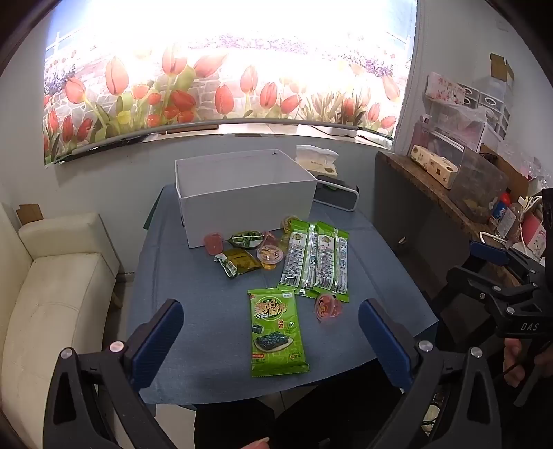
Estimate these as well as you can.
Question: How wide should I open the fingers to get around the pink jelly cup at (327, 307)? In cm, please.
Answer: 4.5 centimetres

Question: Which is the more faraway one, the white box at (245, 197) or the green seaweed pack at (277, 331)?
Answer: The white box

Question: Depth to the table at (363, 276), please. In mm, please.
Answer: 402 millimetres

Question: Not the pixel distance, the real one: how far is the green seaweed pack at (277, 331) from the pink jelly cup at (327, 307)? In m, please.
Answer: 0.089 metres

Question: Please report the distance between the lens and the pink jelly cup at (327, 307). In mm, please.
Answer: 318 millimetres

